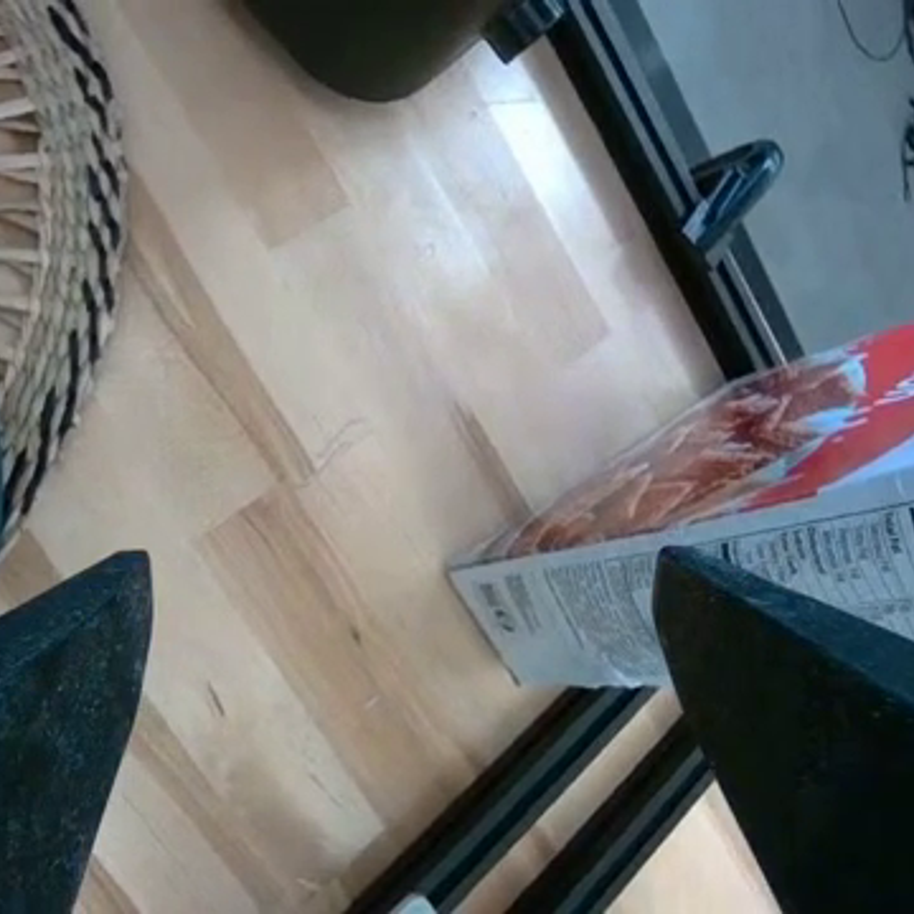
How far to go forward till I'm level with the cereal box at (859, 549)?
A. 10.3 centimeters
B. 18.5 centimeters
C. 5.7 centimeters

C.

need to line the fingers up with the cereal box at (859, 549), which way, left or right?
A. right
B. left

A.

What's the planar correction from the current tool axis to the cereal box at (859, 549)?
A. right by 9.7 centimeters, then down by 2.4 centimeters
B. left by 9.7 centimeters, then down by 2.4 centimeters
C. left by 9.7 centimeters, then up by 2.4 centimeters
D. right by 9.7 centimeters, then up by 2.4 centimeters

A.

